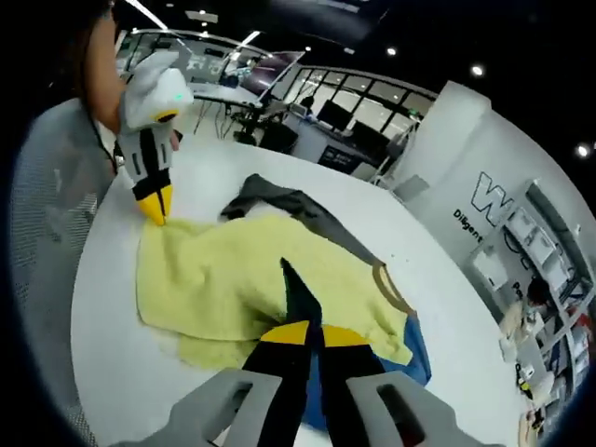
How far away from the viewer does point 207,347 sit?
138 mm

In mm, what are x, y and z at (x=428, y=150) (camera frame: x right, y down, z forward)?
(1502, -1032, 1981)

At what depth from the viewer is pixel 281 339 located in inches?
3.33

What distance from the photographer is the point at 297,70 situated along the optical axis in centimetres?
466.1

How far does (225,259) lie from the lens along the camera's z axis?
0.718 ft

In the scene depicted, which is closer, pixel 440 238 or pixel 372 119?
pixel 440 238

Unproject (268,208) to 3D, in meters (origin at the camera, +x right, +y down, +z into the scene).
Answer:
(-0.073, -0.046, 0.357)

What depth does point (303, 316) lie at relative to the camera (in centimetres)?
12.7

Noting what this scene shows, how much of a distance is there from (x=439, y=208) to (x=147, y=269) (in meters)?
2.75

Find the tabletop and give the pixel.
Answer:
(112, 372)

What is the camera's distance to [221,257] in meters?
0.22

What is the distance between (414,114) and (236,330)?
3899mm

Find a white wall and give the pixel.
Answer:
[483, 177]

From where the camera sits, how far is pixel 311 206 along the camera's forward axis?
0.40 metres

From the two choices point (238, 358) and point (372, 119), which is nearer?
point (238, 358)

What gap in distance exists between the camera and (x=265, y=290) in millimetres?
216

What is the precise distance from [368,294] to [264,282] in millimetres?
170

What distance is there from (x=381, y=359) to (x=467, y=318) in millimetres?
460

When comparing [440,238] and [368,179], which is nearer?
[440,238]
